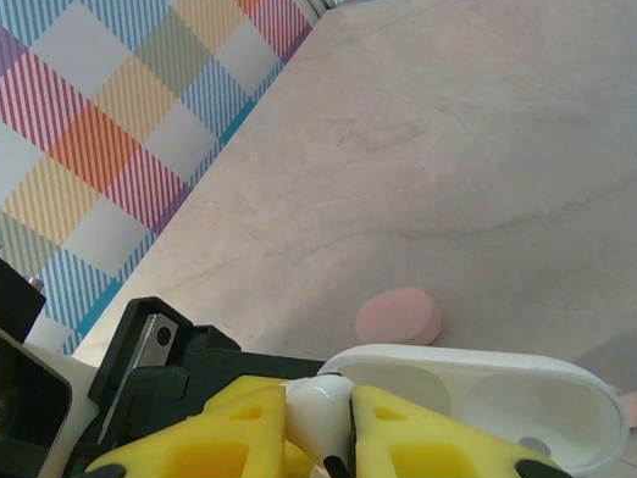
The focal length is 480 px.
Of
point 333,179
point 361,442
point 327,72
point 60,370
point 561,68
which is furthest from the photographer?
point 327,72

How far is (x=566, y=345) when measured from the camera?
0.28 m

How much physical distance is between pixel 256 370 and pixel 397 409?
54 millimetres

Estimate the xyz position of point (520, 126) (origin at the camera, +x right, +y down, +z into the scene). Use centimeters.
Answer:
(16.8, -9.4, 39.9)

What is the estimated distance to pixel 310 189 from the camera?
512 mm

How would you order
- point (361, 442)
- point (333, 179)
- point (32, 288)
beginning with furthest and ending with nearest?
point (333, 179) → point (32, 288) → point (361, 442)

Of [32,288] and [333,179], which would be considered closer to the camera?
[32,288]

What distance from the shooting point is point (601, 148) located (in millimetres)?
345

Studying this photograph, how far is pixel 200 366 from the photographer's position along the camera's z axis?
0.422 ft

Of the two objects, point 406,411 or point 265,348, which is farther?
point 265,348

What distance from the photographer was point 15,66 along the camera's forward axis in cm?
55.0

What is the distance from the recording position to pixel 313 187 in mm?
512

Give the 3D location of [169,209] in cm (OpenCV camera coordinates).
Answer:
(-22.3, -4.5, 71.3)

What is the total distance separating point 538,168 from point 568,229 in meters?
0.06

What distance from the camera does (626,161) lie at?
12.95 inches

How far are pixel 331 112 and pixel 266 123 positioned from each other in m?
0.12

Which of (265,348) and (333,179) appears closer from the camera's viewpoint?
(265,348)

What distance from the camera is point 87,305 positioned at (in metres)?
0.66

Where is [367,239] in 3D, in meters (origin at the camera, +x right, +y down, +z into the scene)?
(0.044, 0.000, 0.424)

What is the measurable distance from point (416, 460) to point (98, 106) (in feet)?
2.16

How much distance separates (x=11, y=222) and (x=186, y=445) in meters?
0.63

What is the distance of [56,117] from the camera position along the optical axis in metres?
0.59

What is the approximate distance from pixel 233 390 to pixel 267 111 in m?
0.59
